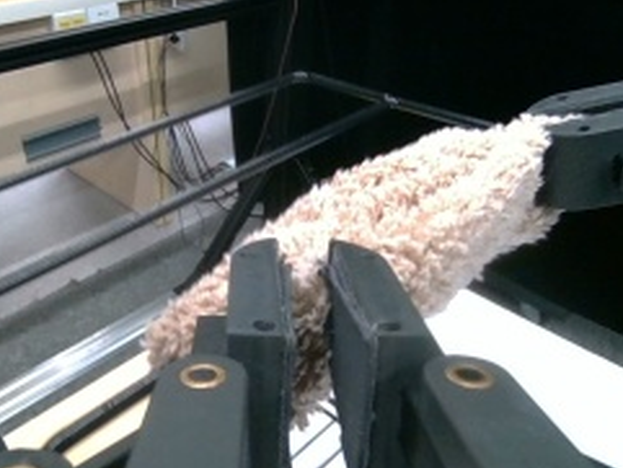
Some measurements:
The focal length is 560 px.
the towel at (420,210) depth from viewpoint = 134 millimeters
the surface at (213,58) depth from viewpoint = 1623 millimeters
the surface at (60,327) depth from viewpoint = 1330 millimeters
the surface at (40,55) depth from viewpoint = 902 millimeters
the surface at (288,192) depth from viewpoint = 1510 millimeters
the surface at (541,151) depth from viewpoint = 154 millimeters
